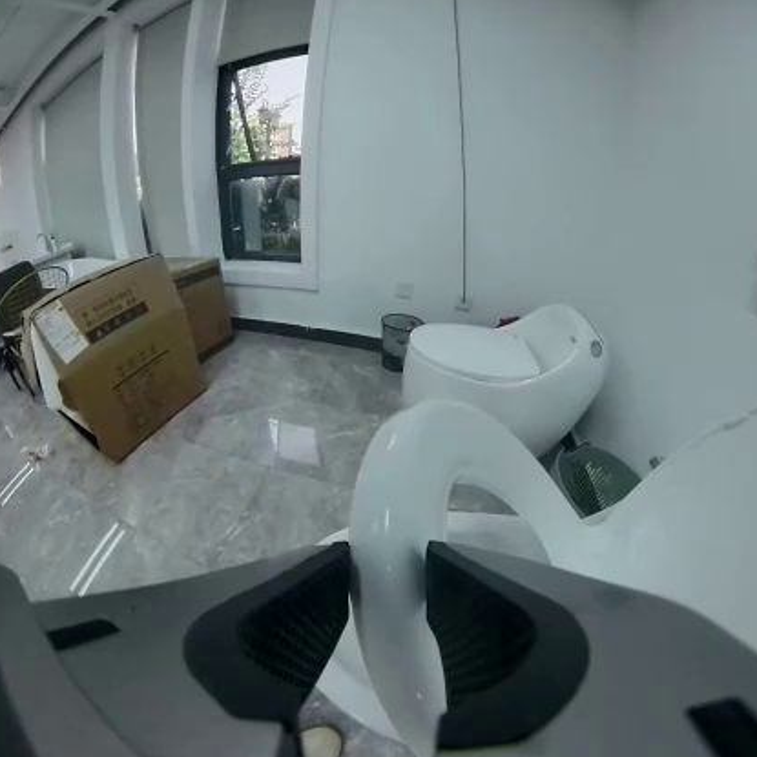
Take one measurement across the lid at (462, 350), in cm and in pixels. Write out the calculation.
Actual span ~ 42.6 cm
Endpoints: (409, 344), (536, 360)
Apparent span = sqrt((536 - 409)**2 + (360 - 344)**2) = 128 px
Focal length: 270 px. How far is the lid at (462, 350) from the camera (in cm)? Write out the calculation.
Distance = focal length * actual span / apparent span = 270 * 42.6 / 128 = 89.9 cm
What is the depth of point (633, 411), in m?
0.780
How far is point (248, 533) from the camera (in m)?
0.771
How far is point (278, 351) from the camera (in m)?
1.645
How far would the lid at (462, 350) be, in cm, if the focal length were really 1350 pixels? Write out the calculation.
Distance = focal length * actual span / apparent span = 1350 * 42.6 / 128 = 449.3 cm
